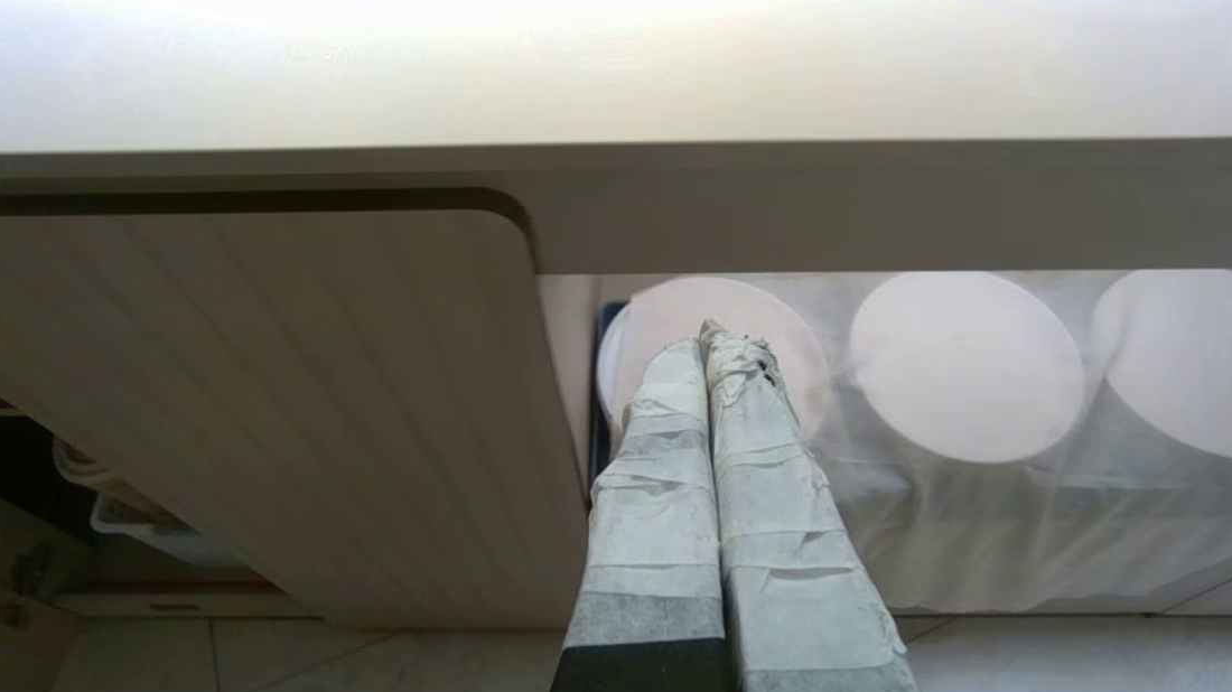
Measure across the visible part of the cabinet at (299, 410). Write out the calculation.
Physical span ≈ 37.1 cm
Edge pixels: (25, 411), (561, 410)
Span in pixels = √((561 − 25)² + (411 − 410)²) = 536 px
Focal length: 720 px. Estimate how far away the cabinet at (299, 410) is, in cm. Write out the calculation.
Depth = focal length × physical span ÷ span in pixels = 720 × 37.1 ÷ 536 = 49.8 cm
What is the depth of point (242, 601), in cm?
101.4
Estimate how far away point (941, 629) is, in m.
1.029
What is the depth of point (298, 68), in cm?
32.9
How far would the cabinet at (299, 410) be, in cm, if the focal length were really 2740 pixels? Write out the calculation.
Depth = focal length × physical span ÷ span in pixels = 2740 × 37.1 ÷ 536 = 189.7 cm
